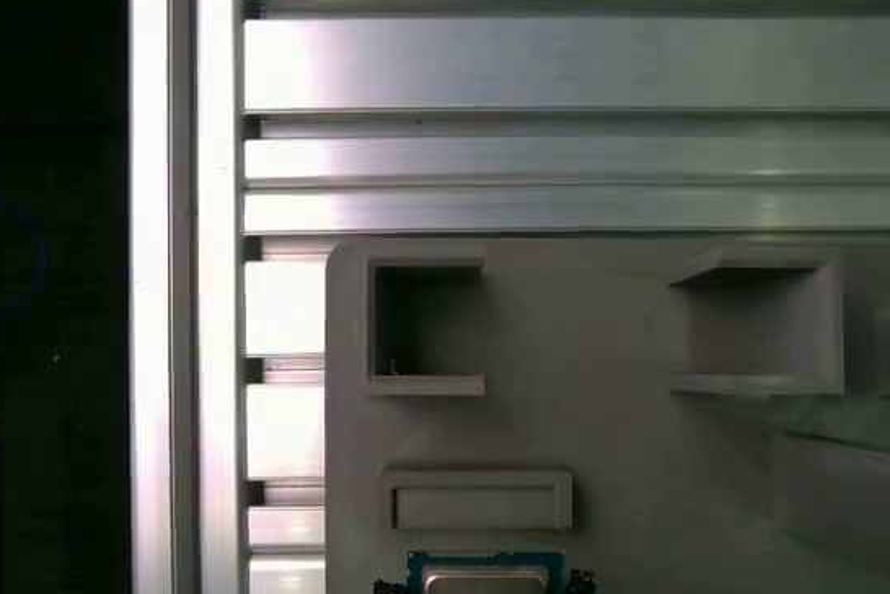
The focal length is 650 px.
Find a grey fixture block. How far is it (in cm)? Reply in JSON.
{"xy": [765, 304], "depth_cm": 19.4}
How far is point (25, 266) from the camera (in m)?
1.047
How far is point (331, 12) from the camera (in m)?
0.214
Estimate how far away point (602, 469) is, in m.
0.204
